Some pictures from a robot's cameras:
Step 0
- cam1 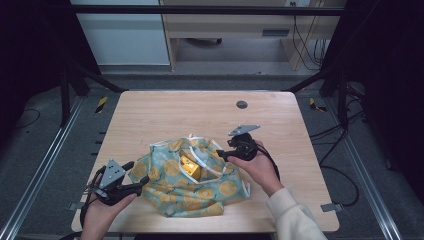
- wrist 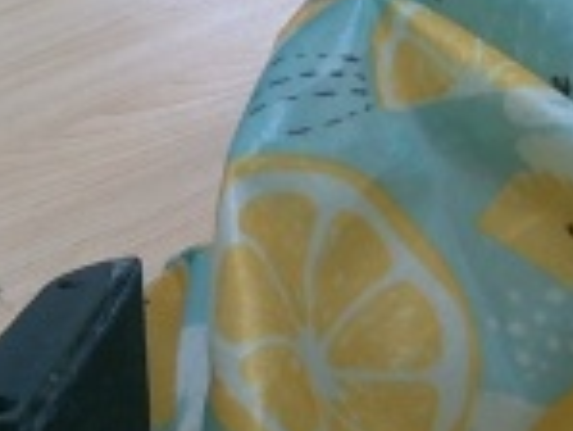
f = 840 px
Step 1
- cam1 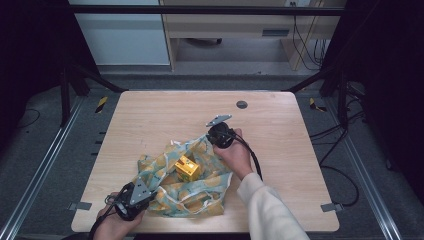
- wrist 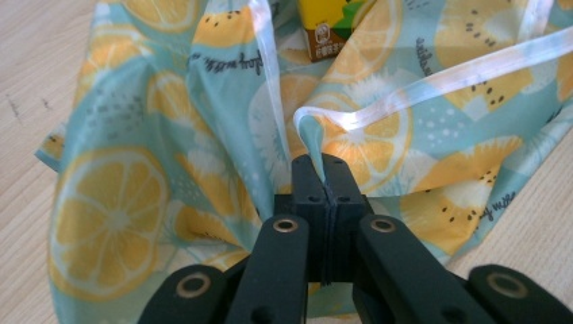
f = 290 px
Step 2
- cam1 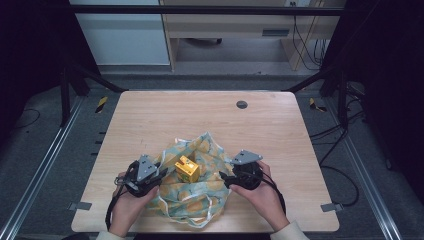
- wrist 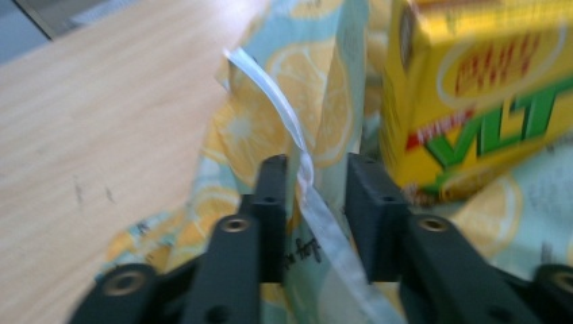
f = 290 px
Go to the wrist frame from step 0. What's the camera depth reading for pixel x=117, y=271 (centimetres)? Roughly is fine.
10
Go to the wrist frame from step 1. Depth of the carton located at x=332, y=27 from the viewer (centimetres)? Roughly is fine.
15
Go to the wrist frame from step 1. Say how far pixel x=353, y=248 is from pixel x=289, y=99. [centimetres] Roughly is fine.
11
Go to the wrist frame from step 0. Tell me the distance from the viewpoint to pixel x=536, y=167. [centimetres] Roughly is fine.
10
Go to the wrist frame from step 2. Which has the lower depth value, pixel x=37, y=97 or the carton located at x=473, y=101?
carton located at x=473, y=101
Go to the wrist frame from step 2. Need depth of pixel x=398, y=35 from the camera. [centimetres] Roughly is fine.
10
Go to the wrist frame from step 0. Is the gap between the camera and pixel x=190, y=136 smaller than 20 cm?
Nope
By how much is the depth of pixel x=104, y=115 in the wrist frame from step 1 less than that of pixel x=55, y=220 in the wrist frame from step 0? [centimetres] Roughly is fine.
18
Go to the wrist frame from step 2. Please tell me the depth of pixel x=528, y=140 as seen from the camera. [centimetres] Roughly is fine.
12
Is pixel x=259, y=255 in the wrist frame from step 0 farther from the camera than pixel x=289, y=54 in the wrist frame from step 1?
Nope
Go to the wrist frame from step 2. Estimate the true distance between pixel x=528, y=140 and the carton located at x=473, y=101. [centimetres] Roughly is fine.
4
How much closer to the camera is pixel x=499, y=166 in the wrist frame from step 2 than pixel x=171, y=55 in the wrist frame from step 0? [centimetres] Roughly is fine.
21
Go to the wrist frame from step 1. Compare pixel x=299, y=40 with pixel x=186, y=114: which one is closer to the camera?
pixel x=186, y=114
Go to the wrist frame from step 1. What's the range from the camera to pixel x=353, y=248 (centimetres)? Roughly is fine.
8
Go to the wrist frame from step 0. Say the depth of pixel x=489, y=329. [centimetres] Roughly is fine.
11
